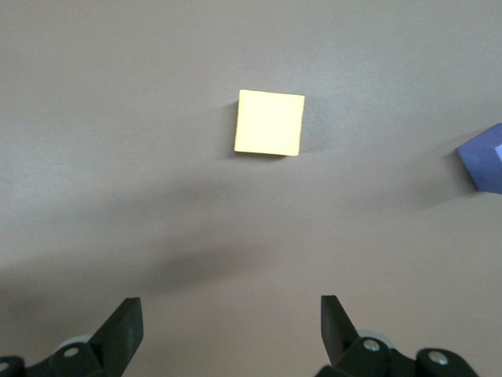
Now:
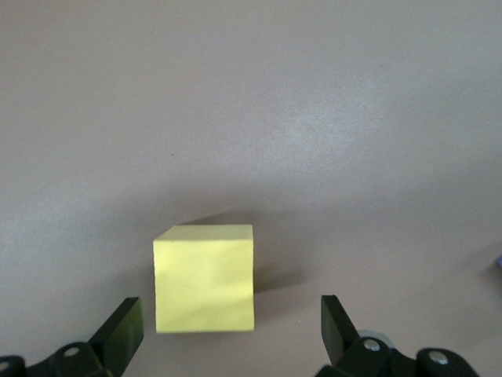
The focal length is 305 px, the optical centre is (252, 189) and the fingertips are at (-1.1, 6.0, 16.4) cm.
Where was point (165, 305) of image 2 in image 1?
[243, 132]
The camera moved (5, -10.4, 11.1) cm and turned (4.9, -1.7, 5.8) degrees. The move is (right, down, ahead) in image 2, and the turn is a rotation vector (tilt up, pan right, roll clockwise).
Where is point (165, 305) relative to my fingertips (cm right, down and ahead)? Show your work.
Same point in image 1: (243, 132)
Lens distortion: small
With the camera's turn undone = (243, 132) rotated by (-4.9, 1.7, -5.8) degrees = (248, 159)
Disparity in y = 159 - 305 = -146 px
Pixels from centre = 159 - 189 = -30 px
Depth = (focal length * move down - pixels from centre * move ahead) / disparity = (305 * (-10.4) - (-30) * 11.1) / (-146) = (-3172 - (-333)) / (-146) = -2839 / (-146) = 19.4 cm
Right of the camera = (x - centre x) * depth / focal length = (165 - 252) * 19.4 / 305 = -5.5 cm
Down from the camera = (y - centre y) * depth / focal length = (305 - 189) * 19.4 / 305 = 7.4 cm
From the fingertips = (right, down, depth) - fingertips = (-5.5, 7.4, 19.4) - (-1.1, 6.0, 16.4) = (-4.4, 1.4, 3.0) cm
Would closing now pinch that exact spot? no
